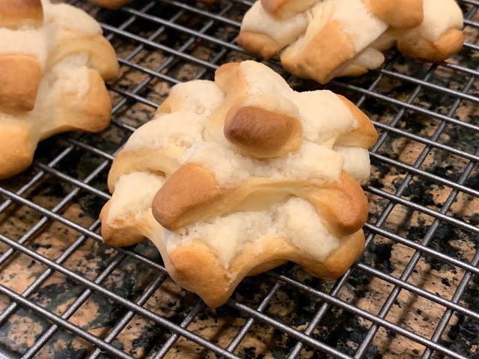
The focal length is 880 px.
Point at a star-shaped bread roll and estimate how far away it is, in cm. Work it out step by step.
Pixel: (244, 180)
Edge pixels: (105, 205), (367, 160)
Size in the image = √((367 - 105)² + (205 - 160)²) = 266 px
True size ≈ 7.8 cm
Distance = focal length · true size / size in the image = 880 · 7.8 / 266 = 25.8 cm
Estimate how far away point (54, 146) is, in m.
0.32
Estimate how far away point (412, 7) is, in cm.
30.0
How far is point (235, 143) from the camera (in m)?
0.25
